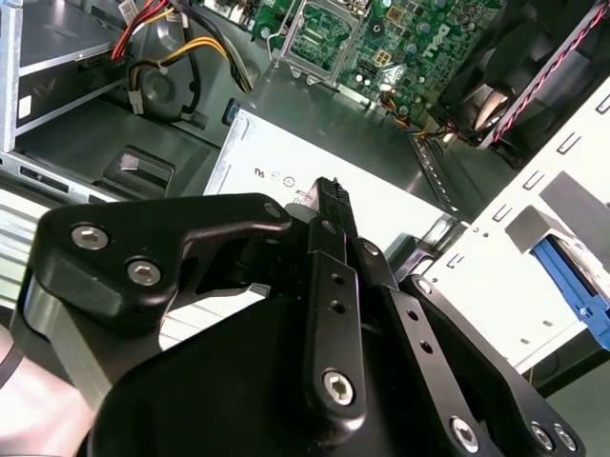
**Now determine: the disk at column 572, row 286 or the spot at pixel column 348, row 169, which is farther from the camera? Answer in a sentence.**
The disk at column 572, row 286 is the farther one.

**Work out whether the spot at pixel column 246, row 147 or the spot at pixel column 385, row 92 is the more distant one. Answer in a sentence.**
That would be the spot at pixel column 385, row 92.

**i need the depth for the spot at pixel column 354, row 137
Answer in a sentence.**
The camera is 24 cm from the spot at pixel column 354, row 137.

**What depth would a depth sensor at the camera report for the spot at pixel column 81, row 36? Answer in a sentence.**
It's roughly 26 cm from the lens.

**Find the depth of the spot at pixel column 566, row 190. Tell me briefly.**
33 cm, roughly.

